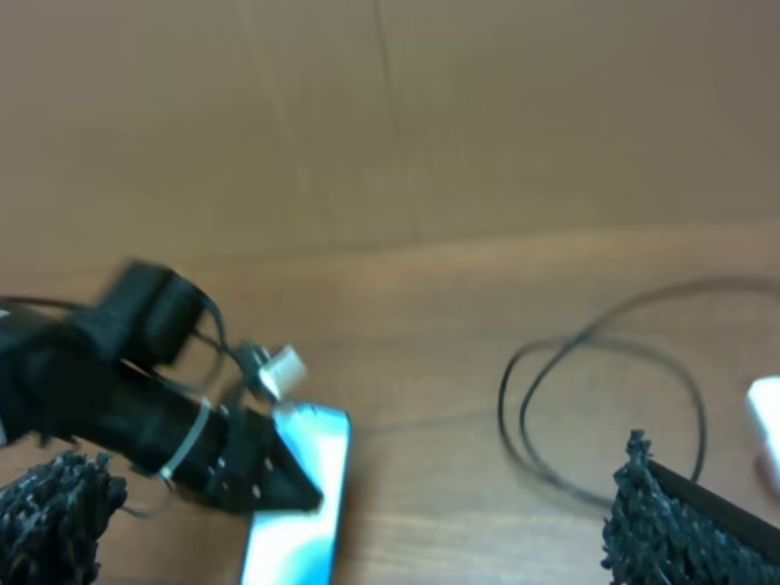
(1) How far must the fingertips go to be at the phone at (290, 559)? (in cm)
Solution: 35.4 centimeters.
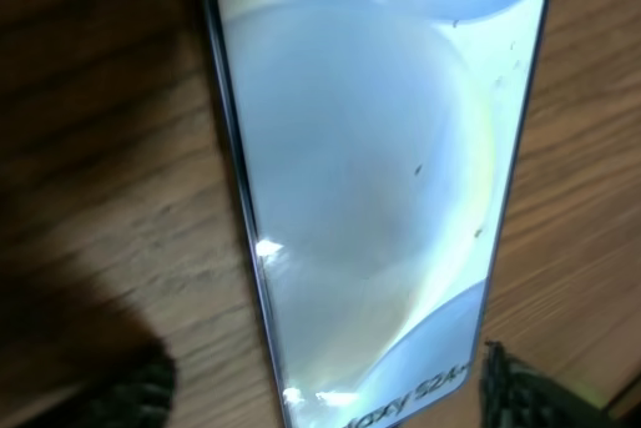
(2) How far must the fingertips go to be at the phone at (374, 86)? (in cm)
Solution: 6.4 centimeters.
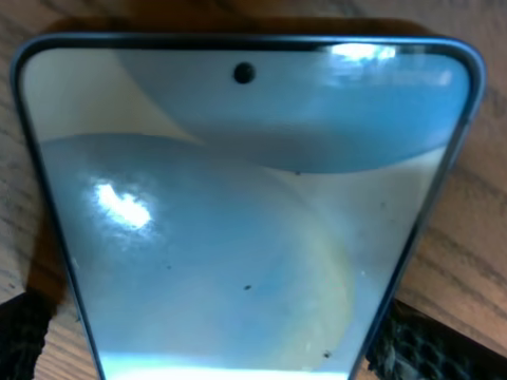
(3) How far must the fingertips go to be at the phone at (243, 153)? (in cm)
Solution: 5.2 centimeters.
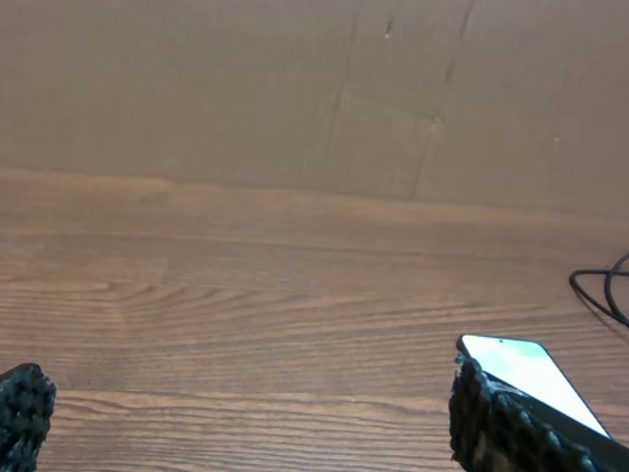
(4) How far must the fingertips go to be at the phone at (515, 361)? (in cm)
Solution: 34.5 centimeters.
